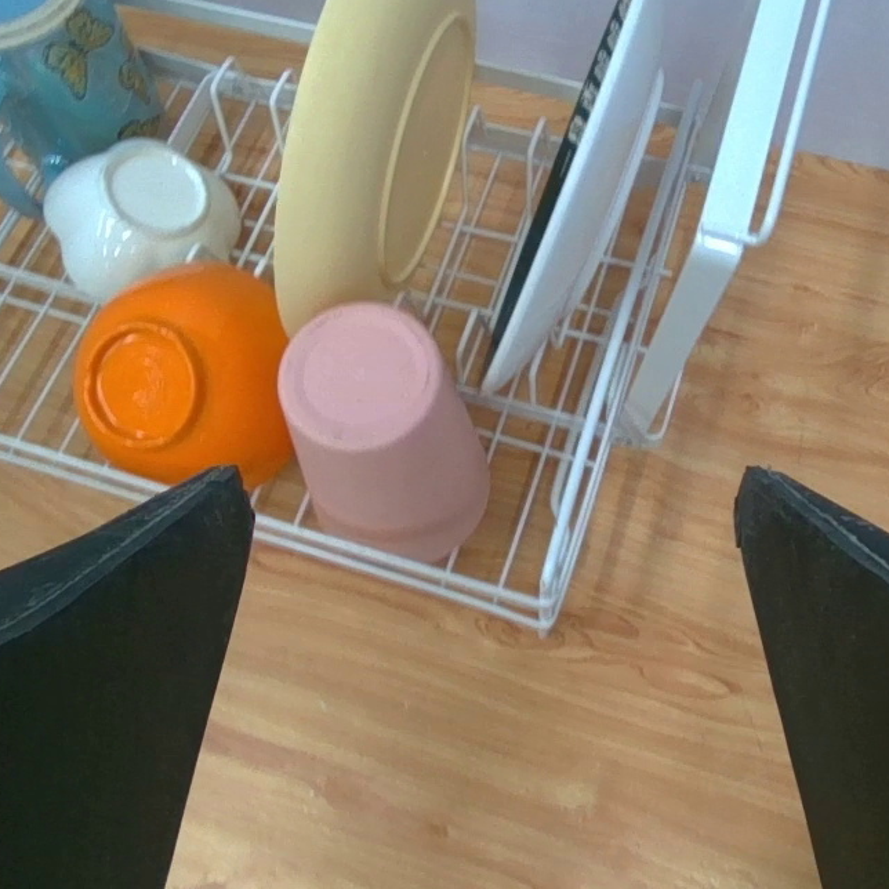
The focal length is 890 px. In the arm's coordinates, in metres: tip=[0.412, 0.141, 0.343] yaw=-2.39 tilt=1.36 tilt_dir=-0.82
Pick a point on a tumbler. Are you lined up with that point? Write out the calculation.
Tumbler: pixel (383, 431)
Where the gripper would land if it went straight down: (515, 725)
Error right in the image ≈ -0.043 m
Error up in the image ≈ 0.078 m
Image right, in the arm's axes = (cos(yaw), sin(yaw)) = (cos(-2.39), sin(-2.39)) = (-0.731, -0.683)
Image up, in the arm's axes = (-sin(yaw), cos(yaw)) = (0.683, -0.731)
Move = error right * image right + error up * image up = -0.043 * (-0.731, -0.683) + 0.078 * (0.683, -0.731) = (0.085, -0.028) m
Target = tip + move = (0.412, 0.141) + (0.085, -0.028) = (0.497, 0.113) m
Length of the move = sqrt(0.085^2 + (-0.028)^2) = 0.089 m
Lined up (within 0.02 m)? 0.089 >= 0.02, so no
